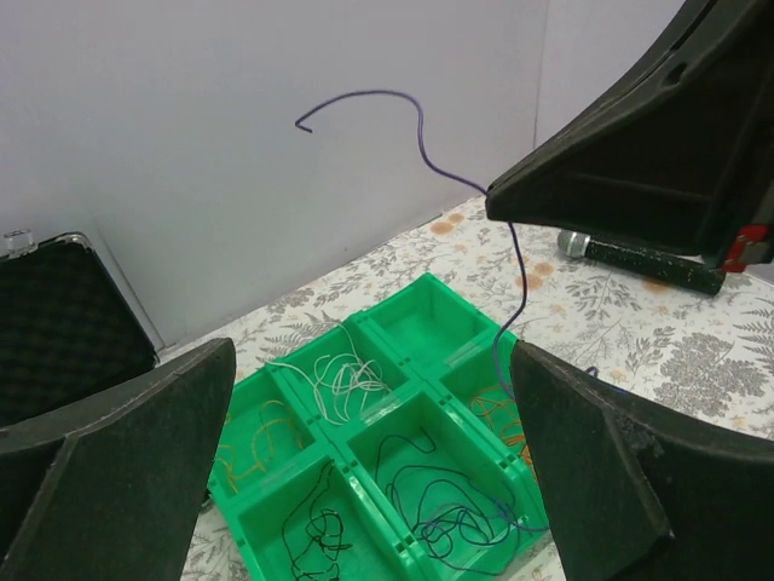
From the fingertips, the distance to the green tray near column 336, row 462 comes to 34.9 centimetres.
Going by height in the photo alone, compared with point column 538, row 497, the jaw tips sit higher.
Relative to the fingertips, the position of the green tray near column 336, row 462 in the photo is lower.
